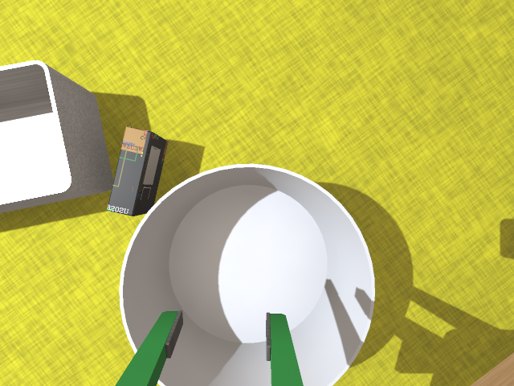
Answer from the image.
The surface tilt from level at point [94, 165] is 90 degrees.
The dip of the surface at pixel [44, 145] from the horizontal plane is 0 degrees.
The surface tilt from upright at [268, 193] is 90 degrees.
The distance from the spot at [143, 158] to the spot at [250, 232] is 9.1 centimeters.
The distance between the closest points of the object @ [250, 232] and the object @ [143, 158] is 1.7 centimeters.
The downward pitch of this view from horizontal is 88 degrees.
